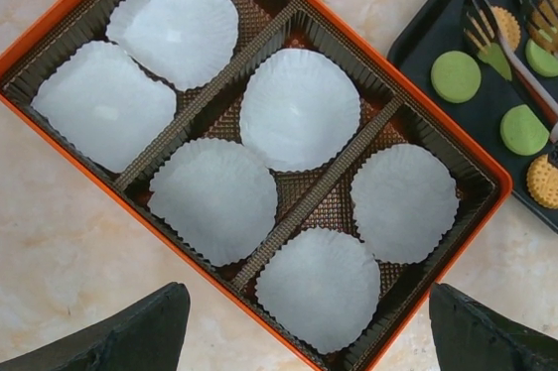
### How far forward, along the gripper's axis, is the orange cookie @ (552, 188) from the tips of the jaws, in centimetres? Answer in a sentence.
The forward distance from the fingertips along the tool axis to the orange cookie @ (552, 188) is 19.0 centimetres.

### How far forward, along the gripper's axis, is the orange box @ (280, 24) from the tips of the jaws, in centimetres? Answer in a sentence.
The forward distance from the fingertips along the tool axis to the orange box @ (280, 24) is 24.1 centimetres.

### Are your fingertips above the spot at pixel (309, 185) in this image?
No.

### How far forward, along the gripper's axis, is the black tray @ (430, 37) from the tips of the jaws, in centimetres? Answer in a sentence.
The forward distance from the fingertips along the tool axis to the black tray @ (430, 37) is 29.9 centimetres.

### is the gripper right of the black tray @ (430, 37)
no

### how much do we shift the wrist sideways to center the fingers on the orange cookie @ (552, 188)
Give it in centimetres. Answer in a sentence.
Laterally, the orange cookie @ (552, 188) lies away from the gripper tips by 21.2 centimetres right.

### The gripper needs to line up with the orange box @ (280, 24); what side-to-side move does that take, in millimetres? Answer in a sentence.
The off-center distance of the orange box @ (280, 24) from the gripper centerline is 20 millimetres left.

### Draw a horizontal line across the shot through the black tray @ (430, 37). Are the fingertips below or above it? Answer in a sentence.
The fingertips appear below the black tray @ (430, 37) in the shot.

